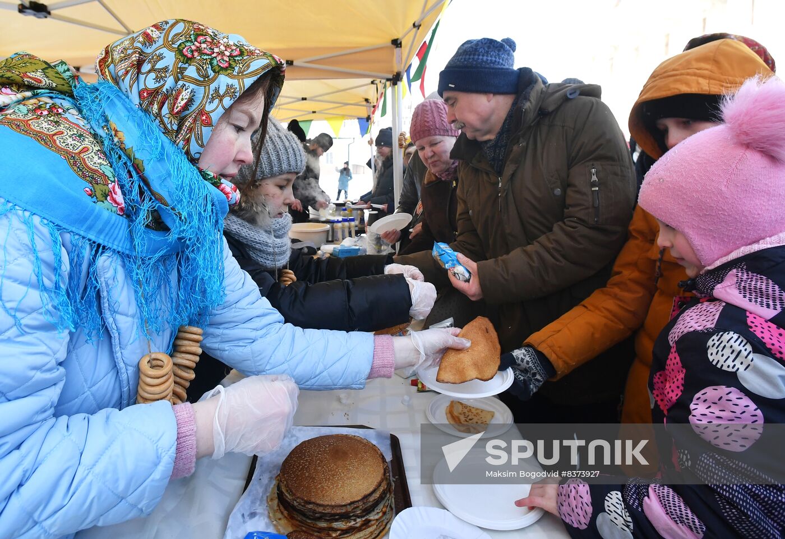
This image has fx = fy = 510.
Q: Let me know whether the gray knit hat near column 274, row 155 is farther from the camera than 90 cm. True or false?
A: True.
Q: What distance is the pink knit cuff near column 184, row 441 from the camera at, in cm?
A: 73.7
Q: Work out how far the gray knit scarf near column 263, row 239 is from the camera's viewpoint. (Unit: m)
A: 1.336
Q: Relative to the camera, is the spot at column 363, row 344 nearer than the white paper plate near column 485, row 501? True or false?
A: False.
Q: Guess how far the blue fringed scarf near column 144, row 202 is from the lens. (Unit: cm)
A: 76.8
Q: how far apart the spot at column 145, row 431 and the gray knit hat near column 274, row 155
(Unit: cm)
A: 86.2
